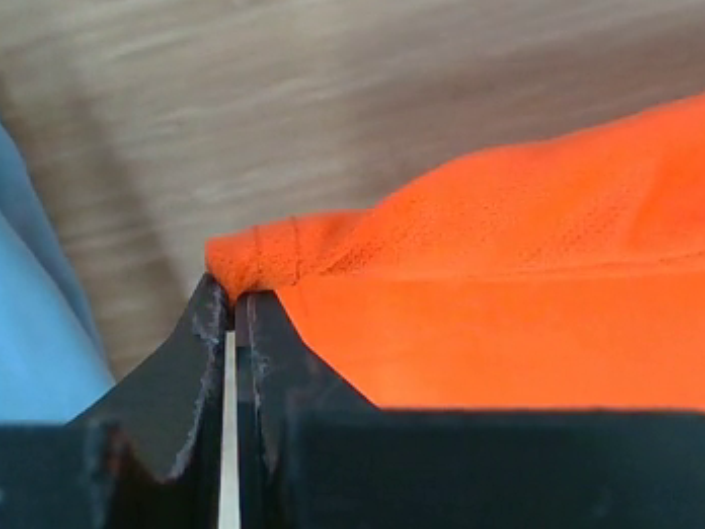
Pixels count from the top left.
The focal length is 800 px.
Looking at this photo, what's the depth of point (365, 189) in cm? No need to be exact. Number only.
30
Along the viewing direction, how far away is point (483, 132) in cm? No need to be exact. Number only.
29
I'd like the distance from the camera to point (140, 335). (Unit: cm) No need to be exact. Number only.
31
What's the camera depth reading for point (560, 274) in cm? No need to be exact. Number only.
23
